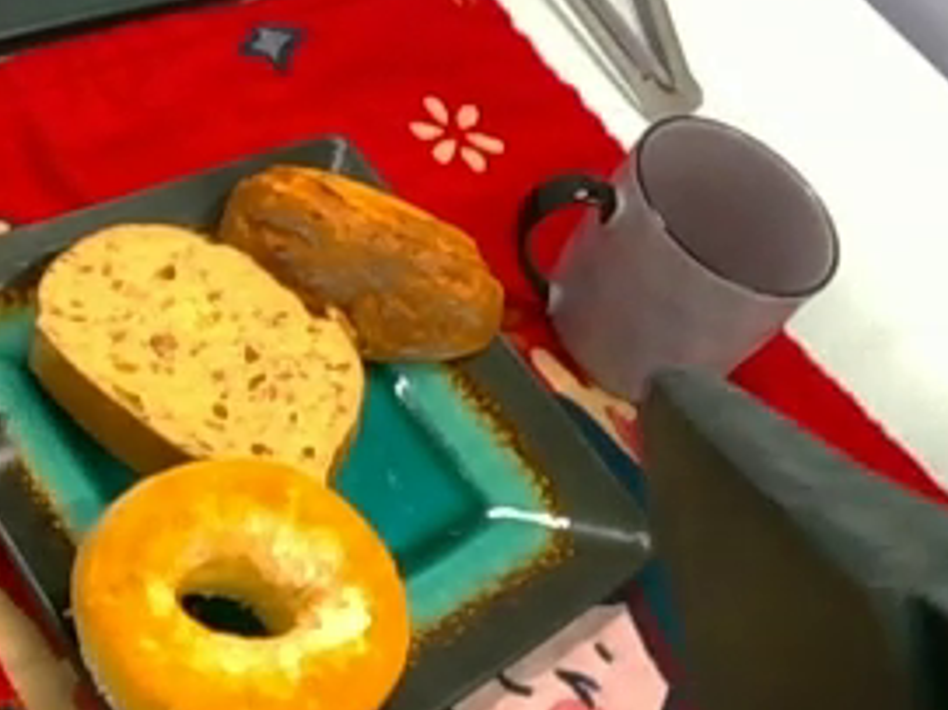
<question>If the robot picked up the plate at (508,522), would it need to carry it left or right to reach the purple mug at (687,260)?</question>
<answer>right</answer>
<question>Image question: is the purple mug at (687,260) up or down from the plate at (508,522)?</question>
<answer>up</answer>
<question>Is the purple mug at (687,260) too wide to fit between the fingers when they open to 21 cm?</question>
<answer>no</answer>
